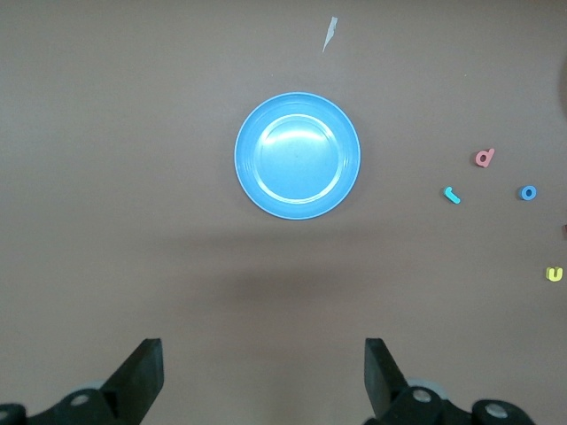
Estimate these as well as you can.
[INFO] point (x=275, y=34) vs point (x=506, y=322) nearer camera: point (x=275, y=34)
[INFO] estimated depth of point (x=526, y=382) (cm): 63.4
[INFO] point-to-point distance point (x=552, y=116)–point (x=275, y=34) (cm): 46.9
